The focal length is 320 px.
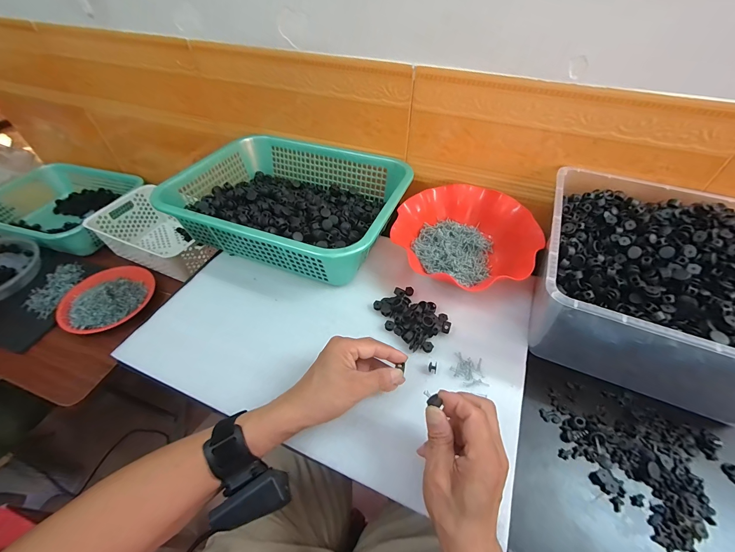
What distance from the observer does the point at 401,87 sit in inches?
20.86

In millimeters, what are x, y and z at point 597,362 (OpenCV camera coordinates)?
(282, 105, 390)

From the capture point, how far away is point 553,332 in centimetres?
39.0

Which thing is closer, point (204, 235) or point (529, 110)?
point (529, 110)

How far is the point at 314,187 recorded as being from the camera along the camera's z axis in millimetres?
684

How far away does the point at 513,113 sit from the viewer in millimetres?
496

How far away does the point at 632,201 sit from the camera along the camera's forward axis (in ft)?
1.517

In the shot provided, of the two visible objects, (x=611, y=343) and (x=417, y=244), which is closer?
(x=611, y=343)

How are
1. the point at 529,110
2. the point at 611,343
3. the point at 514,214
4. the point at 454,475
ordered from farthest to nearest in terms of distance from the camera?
the point at 514,214, the point at 529,110, the point at 611,343, the point at 454,475

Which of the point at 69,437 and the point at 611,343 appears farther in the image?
the point at 69,437

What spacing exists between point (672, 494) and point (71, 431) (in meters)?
1.640

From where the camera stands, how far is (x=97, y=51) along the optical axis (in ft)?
2.631

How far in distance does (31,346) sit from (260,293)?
0.603 metres

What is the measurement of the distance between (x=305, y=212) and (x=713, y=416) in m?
0.597

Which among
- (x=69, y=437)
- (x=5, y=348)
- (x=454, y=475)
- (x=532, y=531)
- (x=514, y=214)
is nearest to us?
(x=454, y=475)

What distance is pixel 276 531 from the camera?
437mm

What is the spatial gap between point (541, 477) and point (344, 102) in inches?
25.14

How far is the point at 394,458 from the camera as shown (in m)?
0.356

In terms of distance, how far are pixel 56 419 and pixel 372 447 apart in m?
1.363

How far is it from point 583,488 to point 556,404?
0.087 m

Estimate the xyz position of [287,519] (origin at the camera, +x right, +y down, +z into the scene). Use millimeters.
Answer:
(-114, 347, 455)

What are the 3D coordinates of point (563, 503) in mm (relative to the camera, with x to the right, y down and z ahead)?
(203, 236, 331)

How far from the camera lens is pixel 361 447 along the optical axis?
363mm
